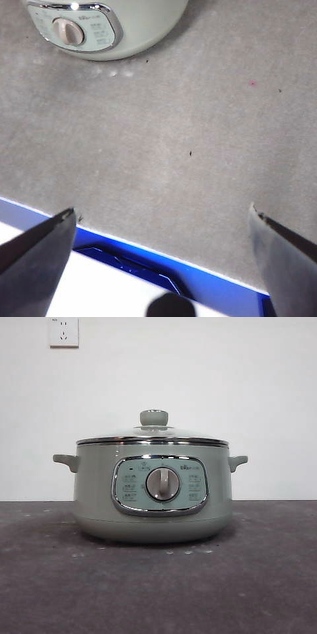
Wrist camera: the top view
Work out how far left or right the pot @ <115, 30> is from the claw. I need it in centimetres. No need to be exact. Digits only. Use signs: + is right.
-6

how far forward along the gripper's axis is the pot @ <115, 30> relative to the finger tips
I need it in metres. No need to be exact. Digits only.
0.29

